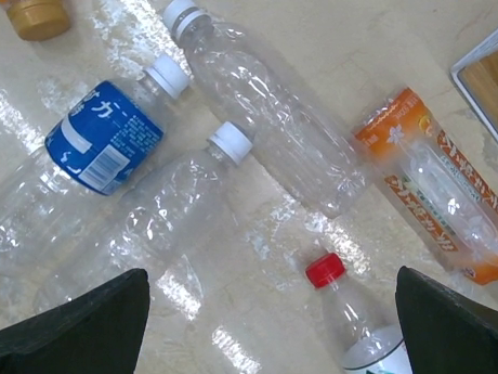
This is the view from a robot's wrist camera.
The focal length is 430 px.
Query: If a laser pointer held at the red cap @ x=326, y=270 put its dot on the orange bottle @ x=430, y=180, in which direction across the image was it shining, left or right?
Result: Right
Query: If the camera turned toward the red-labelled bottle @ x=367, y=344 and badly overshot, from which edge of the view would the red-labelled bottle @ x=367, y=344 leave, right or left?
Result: Left
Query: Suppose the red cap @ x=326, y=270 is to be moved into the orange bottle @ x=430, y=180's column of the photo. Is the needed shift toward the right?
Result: Yes
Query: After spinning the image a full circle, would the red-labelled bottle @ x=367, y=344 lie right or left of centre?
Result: Right
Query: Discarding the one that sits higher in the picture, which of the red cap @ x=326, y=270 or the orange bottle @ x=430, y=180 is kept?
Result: The red cap
